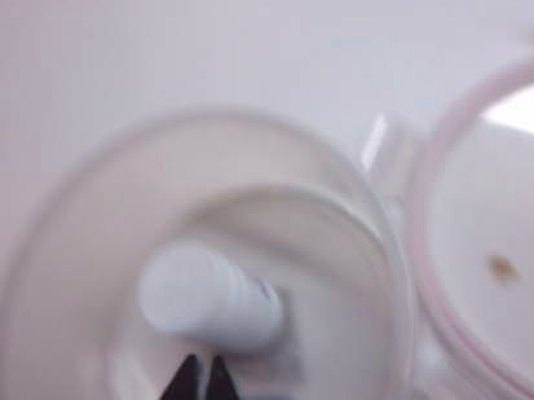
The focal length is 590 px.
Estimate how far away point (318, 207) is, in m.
0.27
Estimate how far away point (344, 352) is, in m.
0.24
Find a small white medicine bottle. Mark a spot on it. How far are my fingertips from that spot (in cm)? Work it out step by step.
Where the fingertips would meet: pixel (200, 358), depth ≈ 9.6 cm
Small white medicine bottle: pixel (207, 297), depth ≈ 19.9 cm
Ahead = object depth - fingertip depth = 19.9 - 9.6 = 10.3 cm
Right of the fingertips ≈ -0.7 cm
Down from the fingertips ≈ 2.0 cm
Straight-line distance = √(ahead² + right² + down²) = √(10.3² + (-0.7)² + 2.0²) = 10.5 cm
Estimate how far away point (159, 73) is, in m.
0.35
